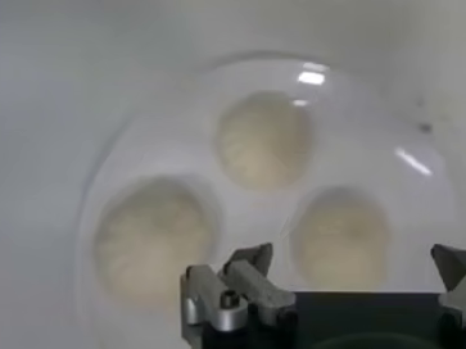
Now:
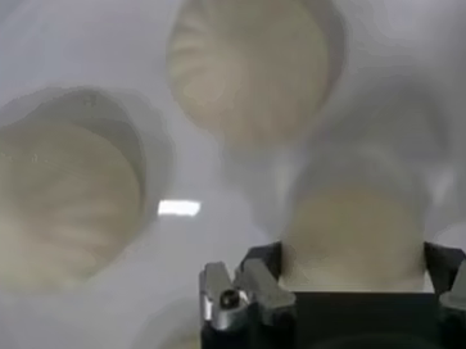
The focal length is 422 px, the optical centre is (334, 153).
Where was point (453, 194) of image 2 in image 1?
[396, 203]
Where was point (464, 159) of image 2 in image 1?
[397, 181]
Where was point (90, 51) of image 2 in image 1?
[167, 150]
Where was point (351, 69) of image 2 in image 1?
[321, 140]
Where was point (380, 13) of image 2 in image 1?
[332, 106]
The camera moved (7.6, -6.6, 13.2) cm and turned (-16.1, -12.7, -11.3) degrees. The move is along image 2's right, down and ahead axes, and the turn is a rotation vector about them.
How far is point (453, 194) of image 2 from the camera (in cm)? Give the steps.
Match in image 1: (396, 203)
Lens distortion: small
Corrected for the turn = (396, 203) rotated by (16.1, 12.7, 11.3) degrees = (497, 105)
Shift in y = 105 - 194 = -89 px
Pixels from centre = 105 - 153 = -48 px
Depth = (focal length * move down - pixels from centre * move ahead) / shift = (422 * (-6.6) - (-48) * 13.2) / (-89) = (-2785.2 - (-633.6)) / (-89) = -2151.6 / (-89) = 24.2 cm
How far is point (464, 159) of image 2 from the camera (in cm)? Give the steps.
Match in image 1: (397, 181)
Lens distortion: small
Corrected for the turn = (397, 181) rotated by (16.1, 12.7, 11.3) degrees = (504, 82)
Shift in y = 82 - 159 = -77 px
Pixels from centre = 82 - 153 = -71 px
Depth = (focal length * move down - pixels from centre * move ahead) / shift = (422 * (-6.6) - (-71) * 13.2) / (-77) = (-2785.2 - (-937.2)) / (-77) = -1848 / (-77) = 24.0 cm
